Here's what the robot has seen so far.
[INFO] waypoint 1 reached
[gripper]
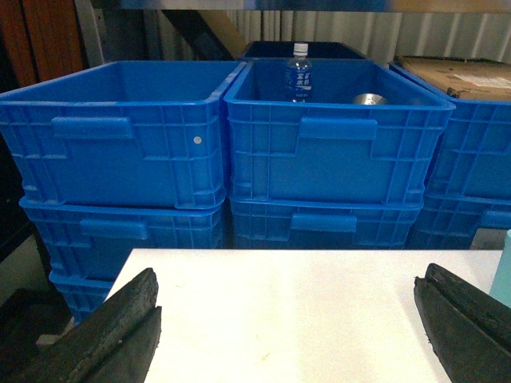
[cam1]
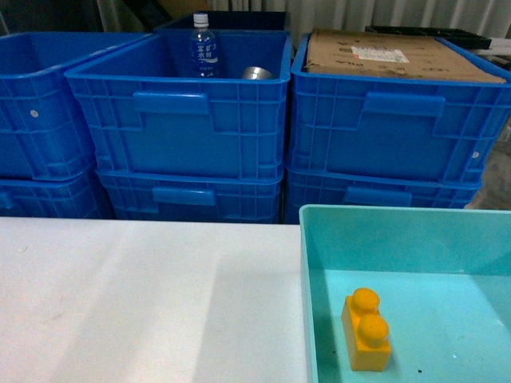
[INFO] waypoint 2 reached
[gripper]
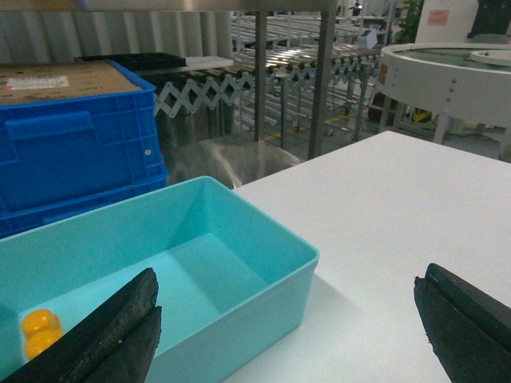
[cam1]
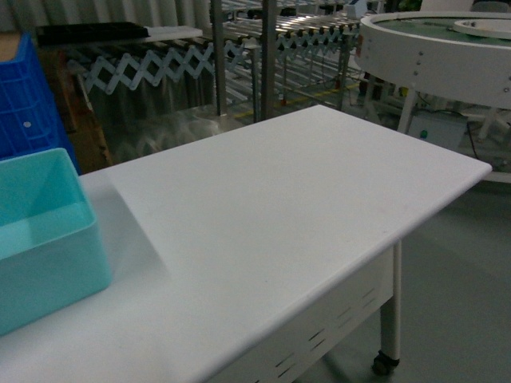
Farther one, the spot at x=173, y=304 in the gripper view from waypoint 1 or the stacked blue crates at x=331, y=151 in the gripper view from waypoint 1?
the stacked blue crates at x=331, y=151 in the gripper view from waypoint 1

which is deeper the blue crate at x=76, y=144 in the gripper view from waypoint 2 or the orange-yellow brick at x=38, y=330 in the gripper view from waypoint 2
the blue crate

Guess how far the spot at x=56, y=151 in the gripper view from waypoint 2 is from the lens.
approx. 49.2 centimeters

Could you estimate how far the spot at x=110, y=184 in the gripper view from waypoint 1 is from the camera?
approx. 47.1 centimeters

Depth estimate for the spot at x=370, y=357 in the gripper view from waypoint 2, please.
approx. 33.4 centimeters

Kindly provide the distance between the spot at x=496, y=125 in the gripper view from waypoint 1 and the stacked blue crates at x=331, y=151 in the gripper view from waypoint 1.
approx. 24.5 centimeters

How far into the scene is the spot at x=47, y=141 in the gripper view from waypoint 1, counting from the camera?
approx. 44.1 centimeters

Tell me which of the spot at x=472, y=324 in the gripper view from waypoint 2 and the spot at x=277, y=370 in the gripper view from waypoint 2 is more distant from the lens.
the spot at x=277, y=370 in the gripper view from waypoint 2

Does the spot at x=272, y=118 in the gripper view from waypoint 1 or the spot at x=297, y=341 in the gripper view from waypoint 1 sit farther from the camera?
the spot at x=272, y=118 in the gripper view from waypoint 1

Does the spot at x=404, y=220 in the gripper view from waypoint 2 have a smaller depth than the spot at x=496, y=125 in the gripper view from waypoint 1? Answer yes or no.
no

